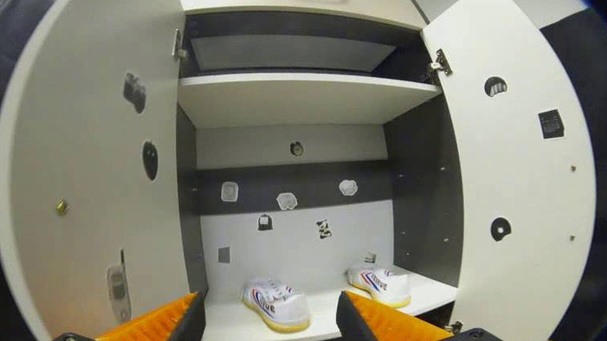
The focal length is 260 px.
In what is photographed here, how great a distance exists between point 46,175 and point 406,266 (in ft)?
2.239

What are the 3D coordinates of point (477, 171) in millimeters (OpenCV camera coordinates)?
(290, -2, 358)

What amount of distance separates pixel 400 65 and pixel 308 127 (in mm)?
280

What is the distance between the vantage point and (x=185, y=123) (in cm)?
45.2

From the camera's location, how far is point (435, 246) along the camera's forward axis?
0.472 m

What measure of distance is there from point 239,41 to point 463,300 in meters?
0.718

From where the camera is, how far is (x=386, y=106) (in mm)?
507

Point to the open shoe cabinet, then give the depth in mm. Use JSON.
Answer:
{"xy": [309, 98], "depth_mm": 452}

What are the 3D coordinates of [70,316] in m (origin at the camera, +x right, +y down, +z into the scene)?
(-0.102, 0.075, 0.061)

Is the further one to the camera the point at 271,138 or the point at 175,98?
the point at 271,138

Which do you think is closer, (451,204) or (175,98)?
(175,98)

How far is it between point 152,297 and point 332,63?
0.640m

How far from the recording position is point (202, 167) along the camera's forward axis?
54.8 cm

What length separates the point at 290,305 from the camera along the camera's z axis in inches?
12.90

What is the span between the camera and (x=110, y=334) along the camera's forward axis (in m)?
0.068

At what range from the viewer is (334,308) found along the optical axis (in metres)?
0.410

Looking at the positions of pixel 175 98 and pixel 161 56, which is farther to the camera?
pixel 175 98

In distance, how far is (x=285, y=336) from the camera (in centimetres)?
31.1
